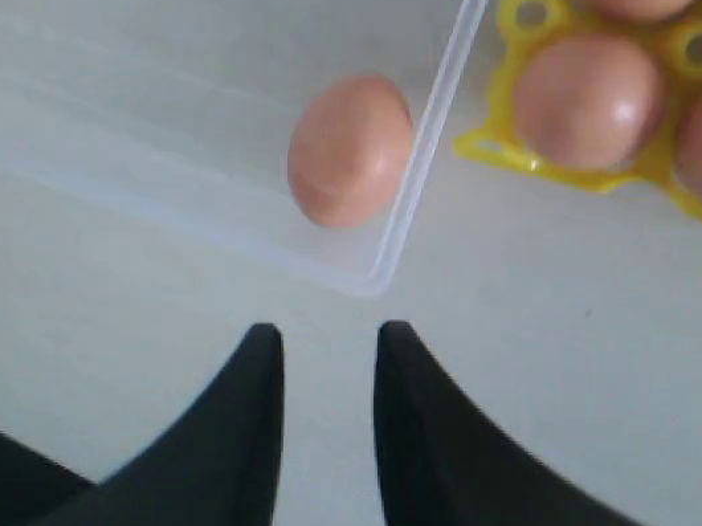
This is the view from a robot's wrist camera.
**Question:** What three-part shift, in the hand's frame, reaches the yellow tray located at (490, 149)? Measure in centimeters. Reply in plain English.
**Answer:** The gripper-frame move from the fingertips to the yellow tray located at (490, 149) is 5.6cm to the right, 1.1cm up and 10.8cm forward.

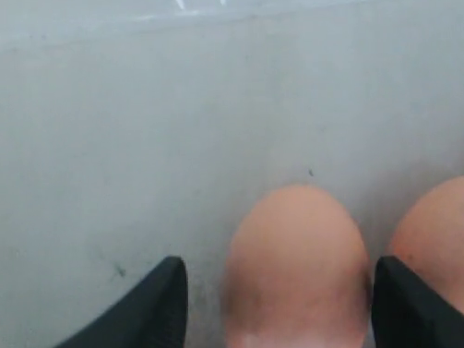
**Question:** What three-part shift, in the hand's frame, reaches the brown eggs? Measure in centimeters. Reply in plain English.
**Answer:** The gripper-frame move from the fingertips to the brown eggs is 0.3cm to the right, 0.6cm up and 0.8cm back.

